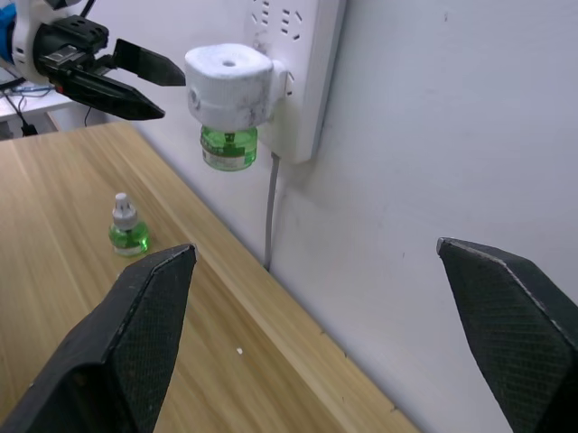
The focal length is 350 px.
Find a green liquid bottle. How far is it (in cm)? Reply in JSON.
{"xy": [228, 151], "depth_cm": 27.7}
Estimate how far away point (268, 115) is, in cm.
27.3
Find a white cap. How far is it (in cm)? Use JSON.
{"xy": [125, 216], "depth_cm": 39.8}
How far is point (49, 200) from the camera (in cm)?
47.8
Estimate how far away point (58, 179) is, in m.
0.520
